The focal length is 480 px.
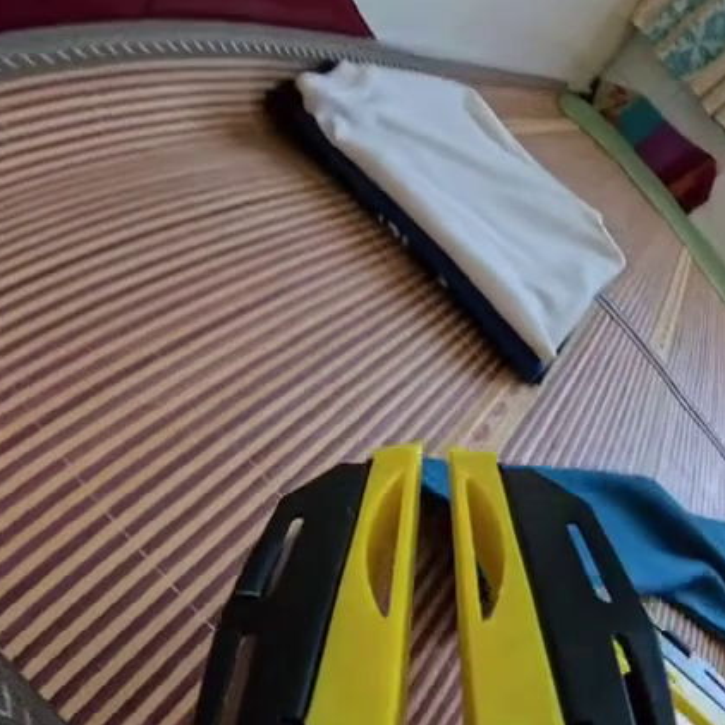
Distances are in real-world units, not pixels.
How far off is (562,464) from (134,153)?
39.2cm

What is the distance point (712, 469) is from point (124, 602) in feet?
2.02

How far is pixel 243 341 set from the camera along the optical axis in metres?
0.27

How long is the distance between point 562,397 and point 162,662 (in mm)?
366

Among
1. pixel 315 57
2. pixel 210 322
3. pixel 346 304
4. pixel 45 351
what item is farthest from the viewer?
pixel 315 57

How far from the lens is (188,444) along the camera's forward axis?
0.22m

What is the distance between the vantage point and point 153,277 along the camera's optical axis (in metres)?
0.27

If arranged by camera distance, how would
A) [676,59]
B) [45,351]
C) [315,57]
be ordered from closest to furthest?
[45,351] < [315,57] < [676,59]

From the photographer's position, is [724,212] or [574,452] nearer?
[574,452]

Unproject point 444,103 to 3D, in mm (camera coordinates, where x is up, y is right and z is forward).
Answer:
(275, 78, 476)

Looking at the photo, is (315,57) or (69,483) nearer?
(69,483)

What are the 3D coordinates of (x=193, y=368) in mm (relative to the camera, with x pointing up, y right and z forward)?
(-1, -88, 247)

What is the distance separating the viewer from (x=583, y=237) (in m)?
0.48

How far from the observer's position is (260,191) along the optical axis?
35.1cm

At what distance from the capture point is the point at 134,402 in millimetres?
221

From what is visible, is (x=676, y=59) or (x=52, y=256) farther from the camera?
(x=676, y=59)

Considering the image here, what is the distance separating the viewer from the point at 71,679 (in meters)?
0.14

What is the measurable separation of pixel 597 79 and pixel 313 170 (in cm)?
130.9

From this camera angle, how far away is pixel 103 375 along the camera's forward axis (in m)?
0.22

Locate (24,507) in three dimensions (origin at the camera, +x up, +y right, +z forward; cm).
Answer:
(-5.3, -14.3, 17.0)

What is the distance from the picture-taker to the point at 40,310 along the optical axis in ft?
0.72

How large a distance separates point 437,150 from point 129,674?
45.4 cm

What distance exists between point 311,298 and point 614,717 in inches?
11.52
